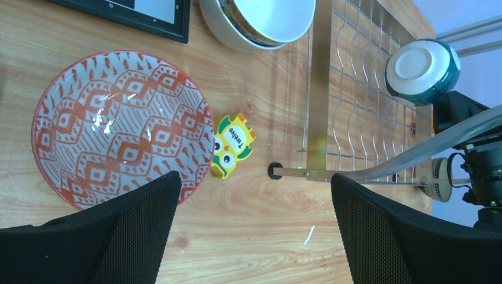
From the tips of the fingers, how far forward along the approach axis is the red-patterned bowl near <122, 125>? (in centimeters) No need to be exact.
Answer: 6 centimeters
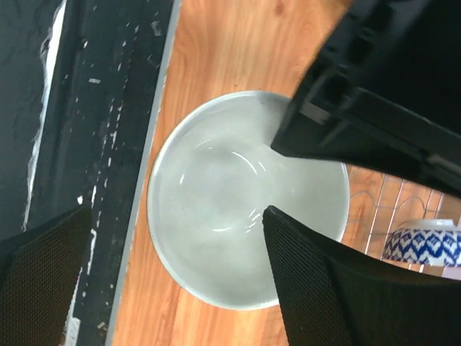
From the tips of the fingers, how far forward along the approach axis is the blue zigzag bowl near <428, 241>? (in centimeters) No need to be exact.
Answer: 10 centimeters
